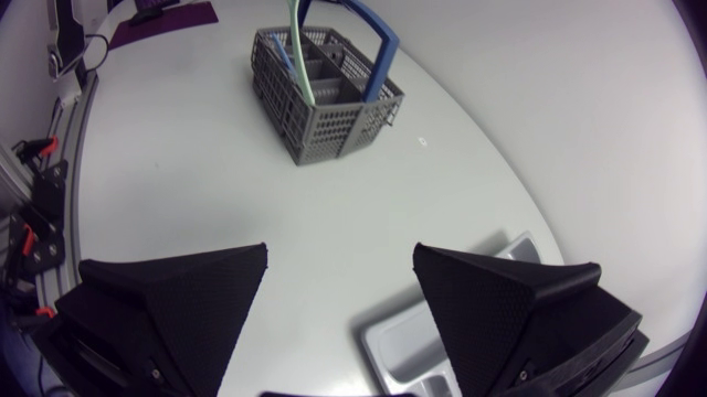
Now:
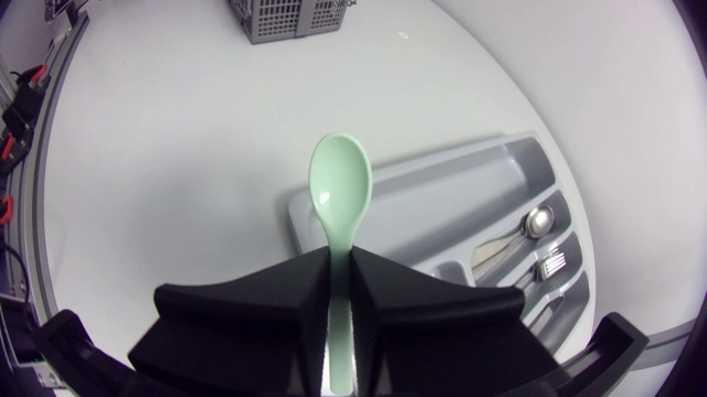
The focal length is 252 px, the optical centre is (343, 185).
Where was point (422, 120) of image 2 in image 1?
[444, 237]
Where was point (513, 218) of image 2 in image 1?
hidden
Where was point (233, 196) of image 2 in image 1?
[315, 327]
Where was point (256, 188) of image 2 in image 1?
[332, 319]
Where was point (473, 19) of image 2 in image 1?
[476, 104]
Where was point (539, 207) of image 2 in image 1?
hidden
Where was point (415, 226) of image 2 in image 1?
hidden
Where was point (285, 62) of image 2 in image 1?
[333, 190]
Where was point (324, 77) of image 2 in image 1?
[368, 206]
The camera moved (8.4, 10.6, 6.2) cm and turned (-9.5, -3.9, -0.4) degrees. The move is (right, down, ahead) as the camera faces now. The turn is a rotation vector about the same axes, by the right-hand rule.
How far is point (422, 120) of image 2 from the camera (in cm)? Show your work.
Same point in image 1: (444, 237)
Lens distortion: too large to triangulate
Estimated depth ≈ 30.4 cm
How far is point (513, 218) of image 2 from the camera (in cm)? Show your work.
Same point in image 1: hidden, so can't triangulate
Estimated depth ≈ 21.5 cm
